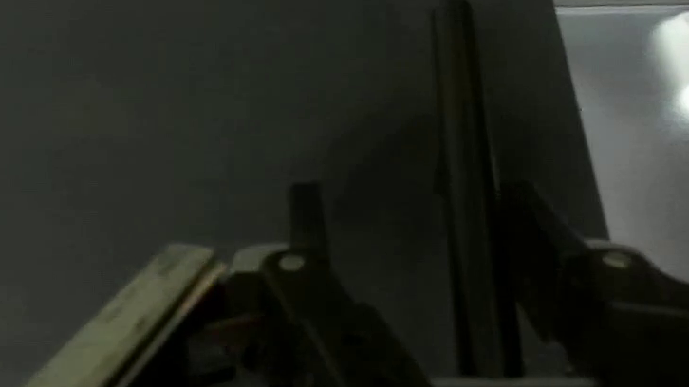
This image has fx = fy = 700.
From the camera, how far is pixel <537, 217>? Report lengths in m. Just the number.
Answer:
0.151
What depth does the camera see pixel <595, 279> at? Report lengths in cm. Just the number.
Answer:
12.4
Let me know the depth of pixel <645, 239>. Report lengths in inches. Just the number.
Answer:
11.5
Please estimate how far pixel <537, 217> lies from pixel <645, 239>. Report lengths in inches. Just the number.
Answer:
6.4
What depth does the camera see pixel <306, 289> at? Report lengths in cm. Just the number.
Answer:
11.7
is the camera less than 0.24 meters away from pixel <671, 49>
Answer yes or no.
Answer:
no
